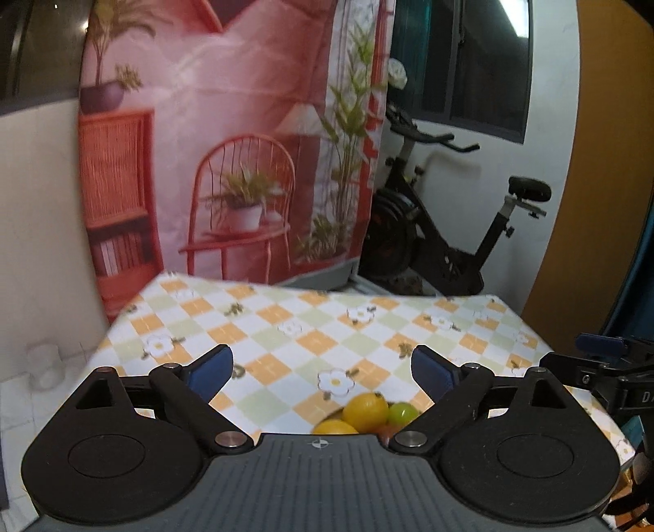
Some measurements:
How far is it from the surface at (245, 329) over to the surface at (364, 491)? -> 51.8 cm
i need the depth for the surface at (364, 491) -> 4.5 cm
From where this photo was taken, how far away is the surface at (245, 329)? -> 53.8 cm
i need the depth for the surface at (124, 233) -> 74.6 cm
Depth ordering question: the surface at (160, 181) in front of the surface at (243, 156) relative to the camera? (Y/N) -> Y
